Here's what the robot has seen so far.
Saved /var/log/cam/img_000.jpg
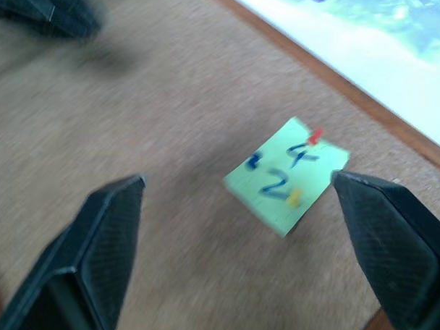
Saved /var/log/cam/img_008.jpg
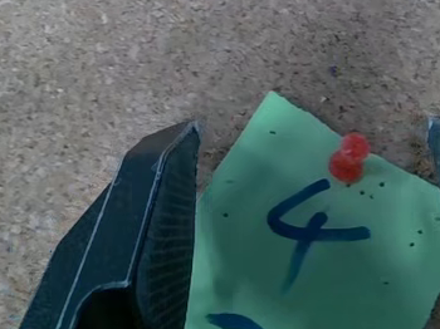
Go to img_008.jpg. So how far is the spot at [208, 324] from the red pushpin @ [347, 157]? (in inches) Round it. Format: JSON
{"result_in": 2}
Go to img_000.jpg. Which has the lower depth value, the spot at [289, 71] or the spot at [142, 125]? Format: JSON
{"result": "spot at [142, 125]"}
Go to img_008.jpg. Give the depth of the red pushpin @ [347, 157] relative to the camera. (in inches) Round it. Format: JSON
{"result_in": 4}
